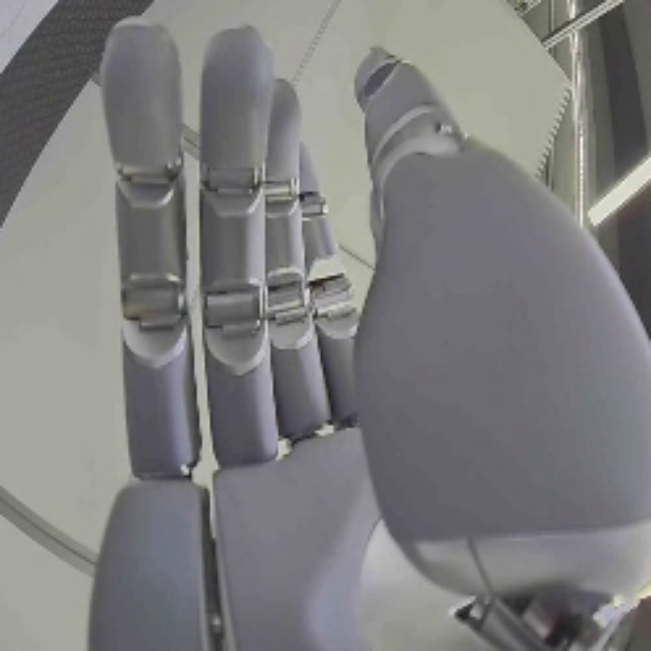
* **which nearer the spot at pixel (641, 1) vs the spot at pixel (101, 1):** the spot at pixel (101, 1)
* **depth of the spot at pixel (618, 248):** 1845 millimeters
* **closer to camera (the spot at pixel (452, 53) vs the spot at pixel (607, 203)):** the spot at pixel (452, 53)
